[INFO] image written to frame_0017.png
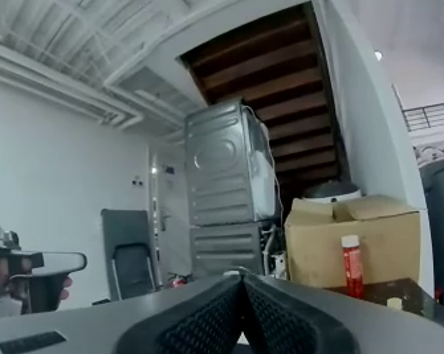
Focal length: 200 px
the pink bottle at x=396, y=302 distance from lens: 0.29 m
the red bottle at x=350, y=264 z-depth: 0.57 m
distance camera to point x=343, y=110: 1.90 m
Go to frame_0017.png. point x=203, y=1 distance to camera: 1.29 m
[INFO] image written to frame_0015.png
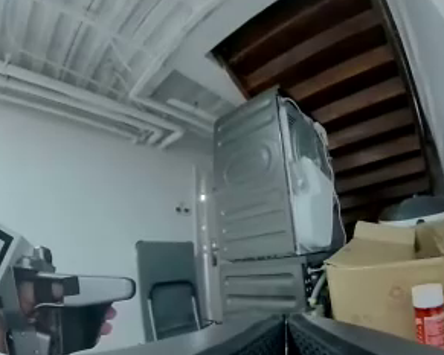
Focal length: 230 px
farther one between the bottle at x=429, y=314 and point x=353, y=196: point x=353, y=196
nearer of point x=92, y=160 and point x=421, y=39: point x=421, y=39
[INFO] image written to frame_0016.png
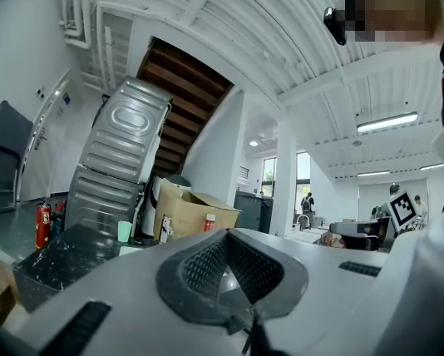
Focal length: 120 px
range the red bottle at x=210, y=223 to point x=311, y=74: 2.21 m
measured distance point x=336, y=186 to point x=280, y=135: 5.10 m
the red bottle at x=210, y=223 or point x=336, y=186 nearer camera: the red bottle at x=210, y=223
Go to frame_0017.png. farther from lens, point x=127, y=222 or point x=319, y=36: point x=127, y=222
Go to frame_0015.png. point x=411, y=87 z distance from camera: 1.29 m
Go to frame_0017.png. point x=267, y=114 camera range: 2.10 m
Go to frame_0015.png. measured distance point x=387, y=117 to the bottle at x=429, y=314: 1.84 m
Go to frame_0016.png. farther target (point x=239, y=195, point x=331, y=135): point x=331, y=135
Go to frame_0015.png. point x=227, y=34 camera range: 1.54 m
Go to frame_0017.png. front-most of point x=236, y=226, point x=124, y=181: point x=236, y=226
